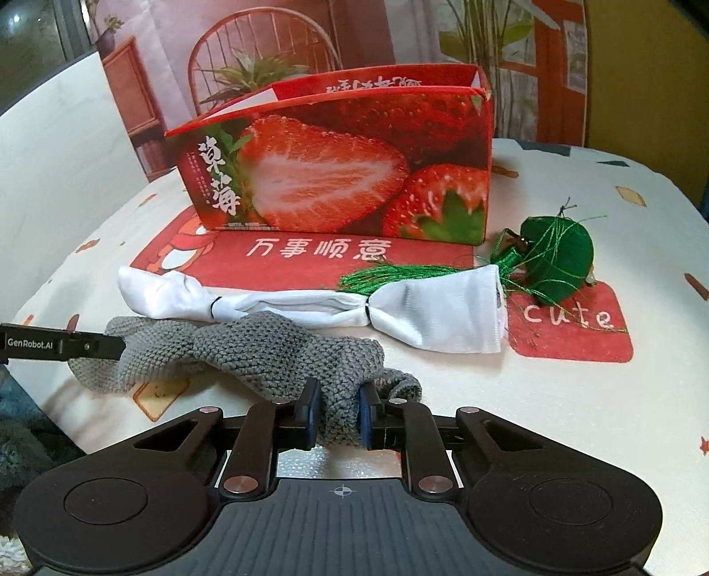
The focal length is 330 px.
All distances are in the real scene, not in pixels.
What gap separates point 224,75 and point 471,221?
0.725m

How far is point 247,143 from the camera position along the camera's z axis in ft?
0.839

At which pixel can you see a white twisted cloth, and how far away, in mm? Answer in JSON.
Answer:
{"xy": [355, 306], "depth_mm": 209}

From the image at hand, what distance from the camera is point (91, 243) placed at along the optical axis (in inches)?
18.02

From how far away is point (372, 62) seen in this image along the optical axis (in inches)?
20.77

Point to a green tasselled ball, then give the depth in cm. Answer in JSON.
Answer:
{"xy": [554, 262], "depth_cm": 17.3}

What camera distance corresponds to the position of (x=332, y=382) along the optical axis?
0.433ft

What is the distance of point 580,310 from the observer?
18.8 centimetres

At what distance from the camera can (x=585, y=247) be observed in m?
0.164

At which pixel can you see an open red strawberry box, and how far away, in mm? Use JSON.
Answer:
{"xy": [337, 177], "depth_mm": 254}

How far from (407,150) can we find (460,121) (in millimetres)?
46

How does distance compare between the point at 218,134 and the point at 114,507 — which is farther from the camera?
the point at 218,134

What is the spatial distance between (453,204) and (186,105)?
2.708 feet

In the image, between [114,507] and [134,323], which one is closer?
[114,507]

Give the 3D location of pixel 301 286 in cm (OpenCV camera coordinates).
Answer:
(-3.1, -1.8, 26.1)

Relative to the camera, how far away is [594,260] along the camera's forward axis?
0.216 meters

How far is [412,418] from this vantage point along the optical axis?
0.085 m

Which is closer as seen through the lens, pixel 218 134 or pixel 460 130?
pixel 460 130

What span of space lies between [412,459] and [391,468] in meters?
0.097

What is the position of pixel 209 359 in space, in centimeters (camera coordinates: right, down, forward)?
(-7.3, 2.7, 17.4)
